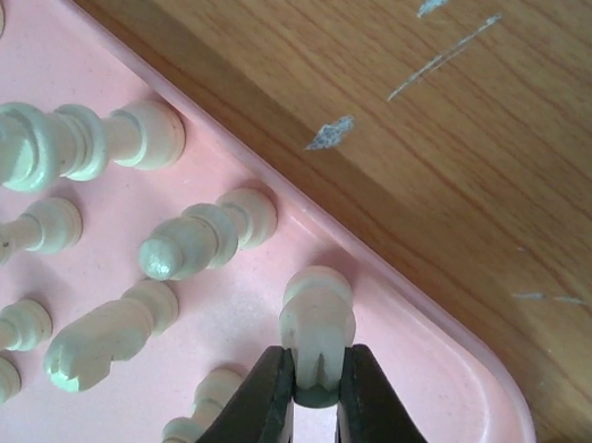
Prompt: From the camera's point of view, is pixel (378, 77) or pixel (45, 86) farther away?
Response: Pixel (45, 86).

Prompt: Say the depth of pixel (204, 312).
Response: 0.132 m.

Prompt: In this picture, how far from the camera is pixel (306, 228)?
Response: 0.116 m.

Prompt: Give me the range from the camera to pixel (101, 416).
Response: 0.155 m.

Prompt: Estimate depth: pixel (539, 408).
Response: 0.111 m.

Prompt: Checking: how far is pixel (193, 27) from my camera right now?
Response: 0.117 m.

